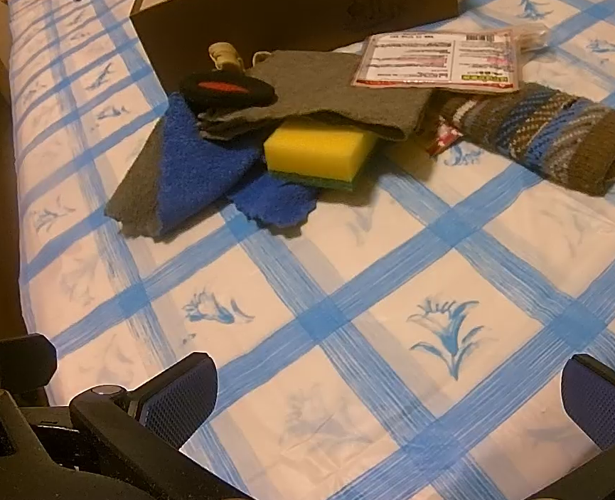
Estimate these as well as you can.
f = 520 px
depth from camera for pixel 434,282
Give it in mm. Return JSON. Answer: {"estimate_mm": 340}
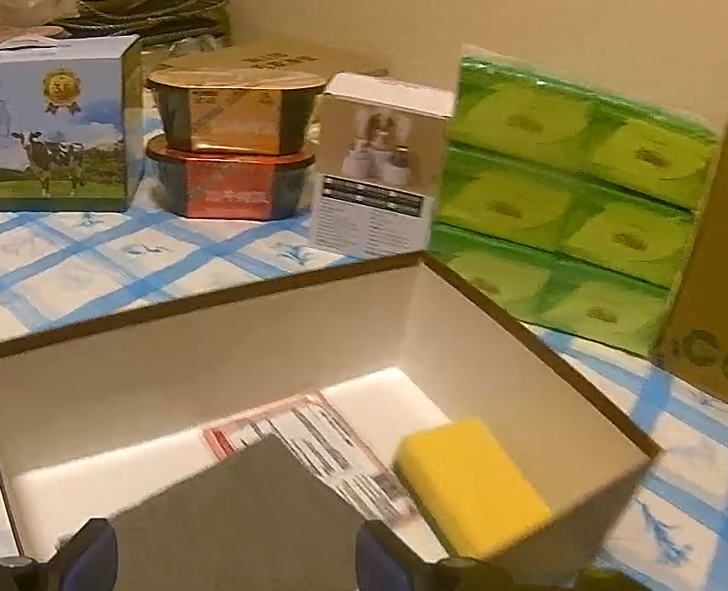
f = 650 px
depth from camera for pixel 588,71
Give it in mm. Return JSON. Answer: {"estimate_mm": 1070}
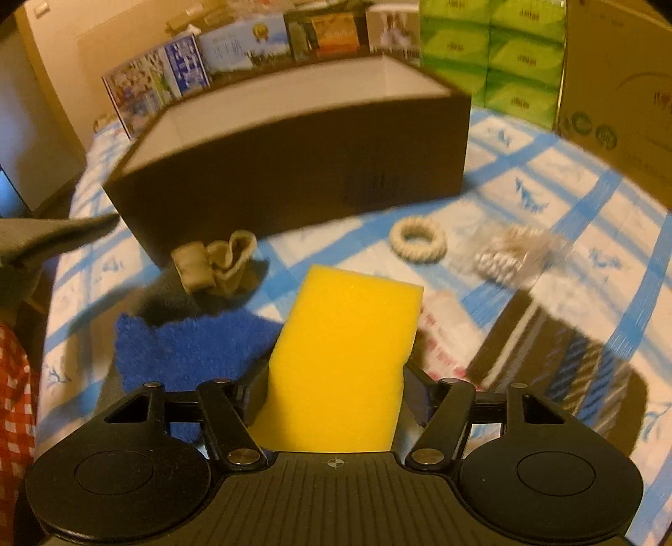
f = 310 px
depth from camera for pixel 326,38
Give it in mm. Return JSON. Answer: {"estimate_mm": 565}
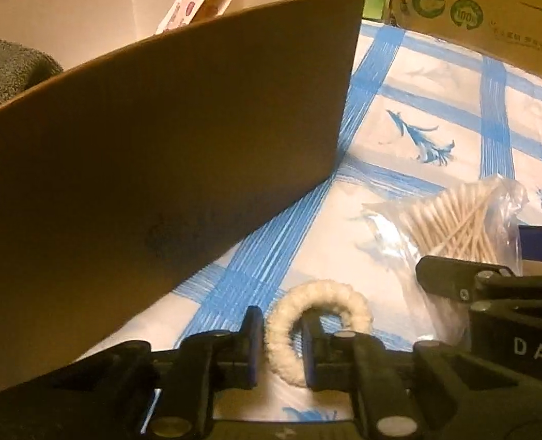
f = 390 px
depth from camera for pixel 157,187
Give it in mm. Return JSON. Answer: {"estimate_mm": 130}
